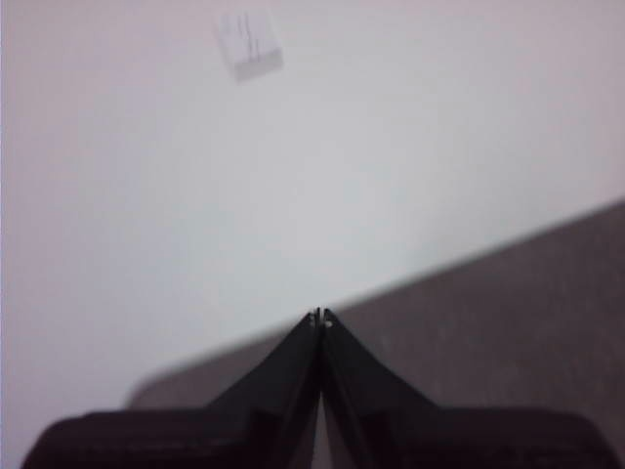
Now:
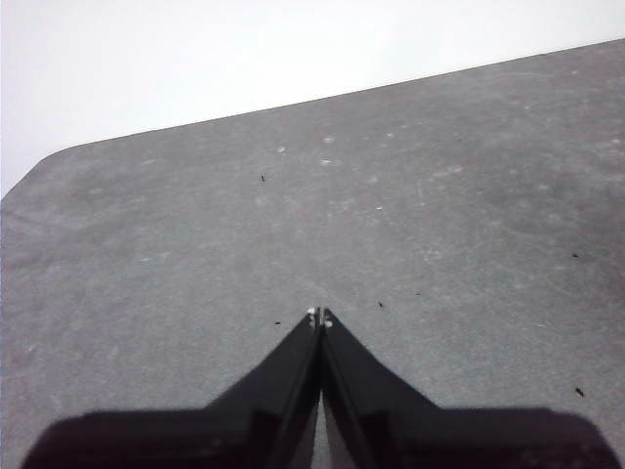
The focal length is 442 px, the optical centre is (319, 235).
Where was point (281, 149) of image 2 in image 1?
hidden
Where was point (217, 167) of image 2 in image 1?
hidden
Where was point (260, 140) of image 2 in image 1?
hidden
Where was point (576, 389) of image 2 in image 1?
out of view
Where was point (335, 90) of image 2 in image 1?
[382, 290]
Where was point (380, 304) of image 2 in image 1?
out of view
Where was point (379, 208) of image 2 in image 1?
hidden
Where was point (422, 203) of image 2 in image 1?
hidden
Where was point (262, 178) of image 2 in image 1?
hidden
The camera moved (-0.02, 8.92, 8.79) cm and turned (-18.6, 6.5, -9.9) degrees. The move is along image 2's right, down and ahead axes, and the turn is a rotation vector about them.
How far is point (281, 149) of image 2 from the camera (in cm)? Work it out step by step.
Match in image 1: hidden, so can't triangulate
Depth: about 59.0 cm
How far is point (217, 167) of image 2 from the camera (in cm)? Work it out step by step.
Match in image 1: hidden, so can't triangulate
Depth: about 57.0 cm
